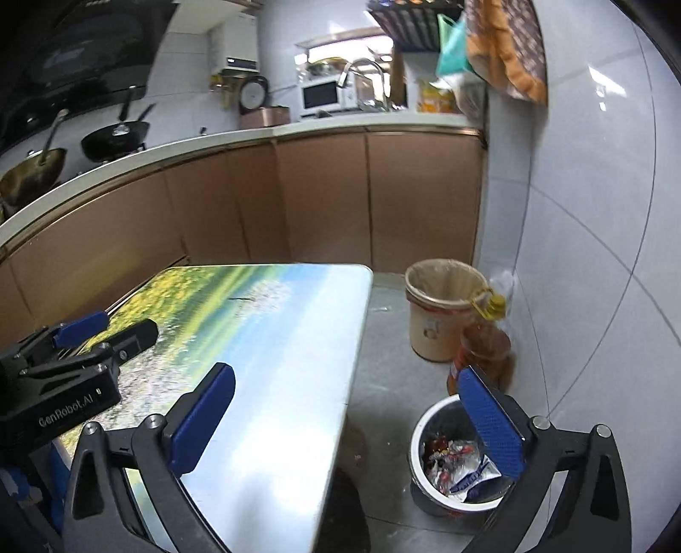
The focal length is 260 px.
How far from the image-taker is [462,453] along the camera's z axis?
0.43 m

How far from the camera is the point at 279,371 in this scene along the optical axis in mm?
313

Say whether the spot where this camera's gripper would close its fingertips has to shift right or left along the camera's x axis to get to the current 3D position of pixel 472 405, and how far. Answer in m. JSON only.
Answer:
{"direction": "right", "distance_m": 0.049}

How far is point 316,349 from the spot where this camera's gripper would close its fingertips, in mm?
220

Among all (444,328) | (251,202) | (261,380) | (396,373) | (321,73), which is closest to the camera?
(261,380)

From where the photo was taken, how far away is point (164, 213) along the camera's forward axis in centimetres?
66.4

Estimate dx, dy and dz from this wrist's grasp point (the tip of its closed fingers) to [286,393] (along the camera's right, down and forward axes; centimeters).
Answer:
(-7.1, 8.3, 15.4)

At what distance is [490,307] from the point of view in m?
0.58

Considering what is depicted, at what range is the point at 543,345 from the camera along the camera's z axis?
45.6 centimetres

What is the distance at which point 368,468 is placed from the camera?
0.58 meters

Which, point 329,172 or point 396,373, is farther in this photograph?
point 329,172

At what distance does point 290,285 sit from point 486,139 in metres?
0.75

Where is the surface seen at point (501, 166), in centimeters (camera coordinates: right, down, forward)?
(48.3, -38.5, 65.3)

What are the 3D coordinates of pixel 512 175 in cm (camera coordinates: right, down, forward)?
(51.9, -35.9, 65.1)

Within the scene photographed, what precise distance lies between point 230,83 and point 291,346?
175.9 cm

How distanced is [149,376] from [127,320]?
228mm

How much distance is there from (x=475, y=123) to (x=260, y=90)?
4.667ft

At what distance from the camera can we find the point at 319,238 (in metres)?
1.28

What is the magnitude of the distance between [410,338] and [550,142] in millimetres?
785

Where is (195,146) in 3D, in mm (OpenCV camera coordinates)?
(-516, -489, 688)

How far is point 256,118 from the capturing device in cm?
127.9

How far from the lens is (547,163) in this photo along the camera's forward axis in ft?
1.53

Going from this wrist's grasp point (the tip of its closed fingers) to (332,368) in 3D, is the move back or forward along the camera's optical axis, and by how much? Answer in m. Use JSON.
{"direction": "forward", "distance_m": 0.184}

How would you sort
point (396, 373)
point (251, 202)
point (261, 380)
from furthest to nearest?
point (251, 202), point (396, 373), point (261, 380)

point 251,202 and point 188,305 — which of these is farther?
point 251,202

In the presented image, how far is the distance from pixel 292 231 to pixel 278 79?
3.869 ft
